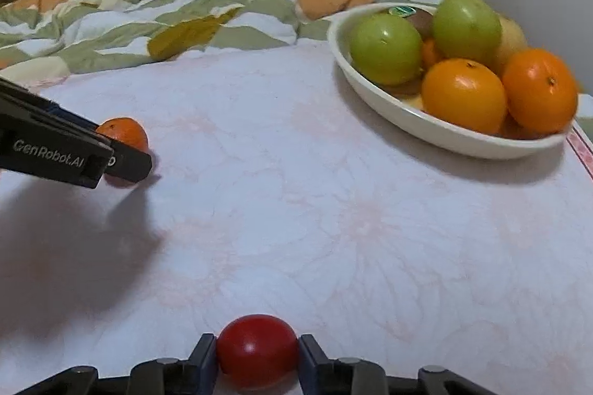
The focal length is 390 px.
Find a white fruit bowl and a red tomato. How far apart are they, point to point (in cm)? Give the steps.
White fruit bowl: at (448, 131), depth ≈ 19.7 cm
Red tomato: at (256, 351), depth ≈ 13.9 cm
Offset in the image plane ≈ 15.2 cm
Depth offset = 19.7 - 13.9 = 5.8 cm
Distance = sqrt(offset in the image plane^2 + depth offset^2) = sqrt(15.2^2 + 5.8^2) = 16.3 cm
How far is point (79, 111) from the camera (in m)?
0.279
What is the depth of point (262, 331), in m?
0.143
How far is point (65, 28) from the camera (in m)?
0.733
